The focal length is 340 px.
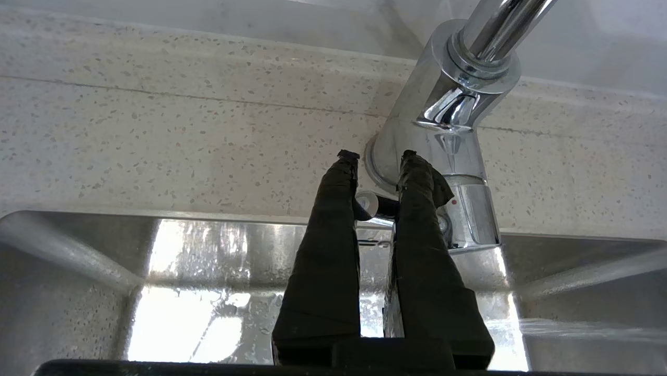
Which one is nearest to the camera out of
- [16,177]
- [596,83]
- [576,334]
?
[16,177]

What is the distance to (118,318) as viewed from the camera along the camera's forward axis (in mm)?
297

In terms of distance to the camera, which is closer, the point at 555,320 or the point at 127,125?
the point at 127,125

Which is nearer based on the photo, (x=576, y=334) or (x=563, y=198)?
(x=563, y=198)

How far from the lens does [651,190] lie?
0.812 feet

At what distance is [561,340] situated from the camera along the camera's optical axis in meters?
0.375

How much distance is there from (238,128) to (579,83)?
23.6 cm

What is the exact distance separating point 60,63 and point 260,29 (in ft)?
0.414

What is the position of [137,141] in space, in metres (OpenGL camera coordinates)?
(-0.121, 0.029, -0.209)

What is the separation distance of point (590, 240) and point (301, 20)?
9.57 inches

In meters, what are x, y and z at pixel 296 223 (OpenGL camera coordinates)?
(-0.023, -0.022, -0.211)

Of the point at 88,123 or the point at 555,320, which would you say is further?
the point at 555,320

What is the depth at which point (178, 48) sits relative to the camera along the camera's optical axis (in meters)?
0.207

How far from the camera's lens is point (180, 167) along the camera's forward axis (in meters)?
0.209

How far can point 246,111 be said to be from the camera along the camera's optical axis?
23.0cm

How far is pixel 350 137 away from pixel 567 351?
1.158 feet

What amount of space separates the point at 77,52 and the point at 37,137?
2.22 inches

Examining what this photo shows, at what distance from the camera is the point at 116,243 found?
0.229 meters

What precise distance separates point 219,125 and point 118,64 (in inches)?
2.77

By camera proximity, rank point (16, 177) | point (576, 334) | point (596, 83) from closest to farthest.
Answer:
point (16, 177) → point (596, 83) → point (576, 334)

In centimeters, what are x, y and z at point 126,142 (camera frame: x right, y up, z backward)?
(-12.7, 2.8, -20.8)

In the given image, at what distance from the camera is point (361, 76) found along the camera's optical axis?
0.737 feet

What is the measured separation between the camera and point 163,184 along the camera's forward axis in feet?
0.668
